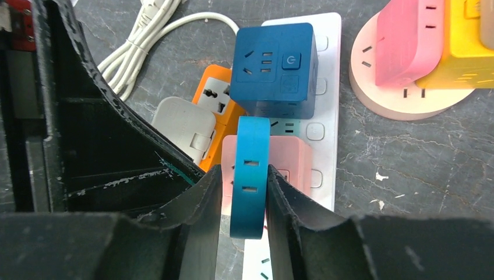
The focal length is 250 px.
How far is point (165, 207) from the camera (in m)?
0.09
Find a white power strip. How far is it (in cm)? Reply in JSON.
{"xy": [318, 130], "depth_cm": 22.5}
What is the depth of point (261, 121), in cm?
12.4
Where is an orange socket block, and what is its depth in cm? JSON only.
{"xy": [211, 97], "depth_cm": 26.5}
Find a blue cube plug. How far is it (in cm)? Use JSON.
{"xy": [275, 56], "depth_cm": 18.4}
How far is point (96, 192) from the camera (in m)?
0.12
